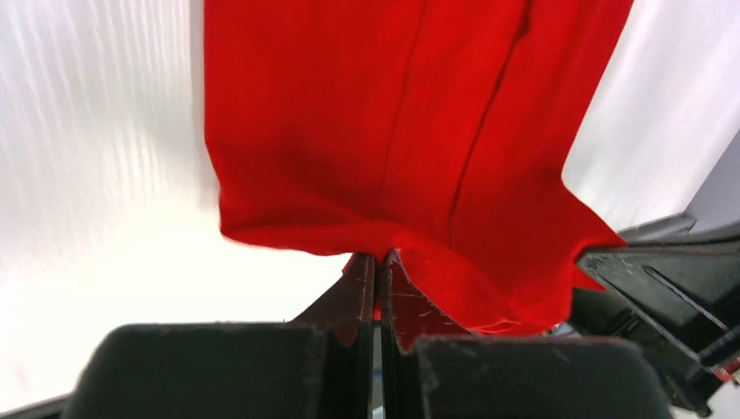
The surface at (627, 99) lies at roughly 31 cm from the camera.
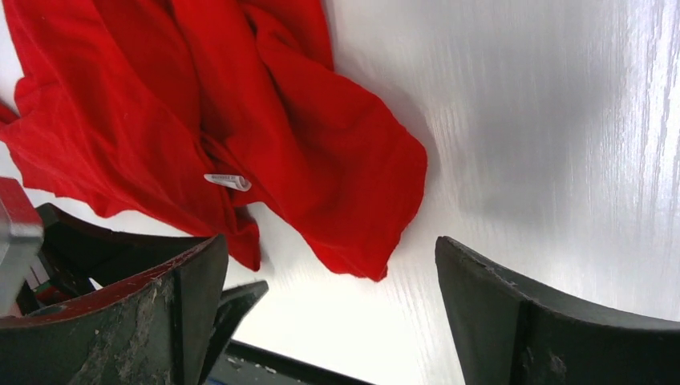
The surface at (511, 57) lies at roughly 13 cm from the camera.
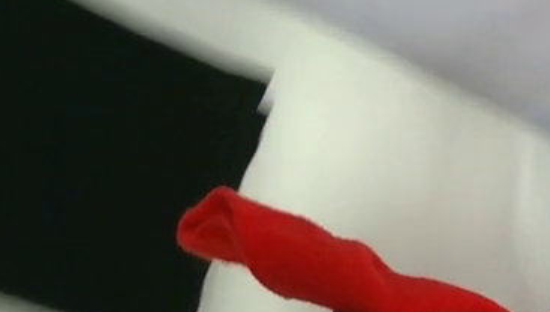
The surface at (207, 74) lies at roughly 53 cm from the camera.
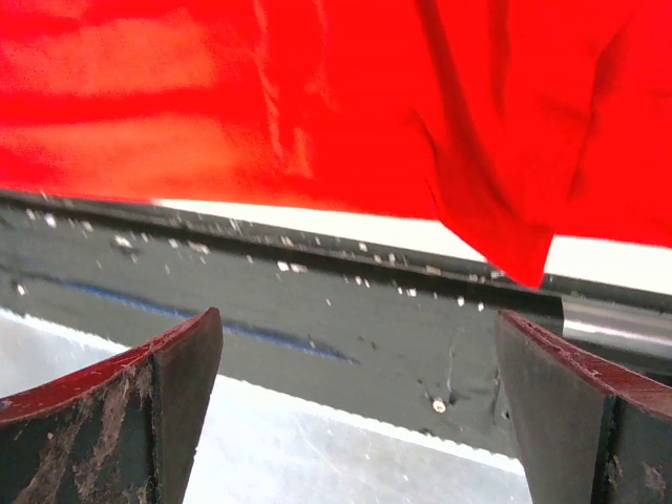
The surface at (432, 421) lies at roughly 28 cm from the camera.
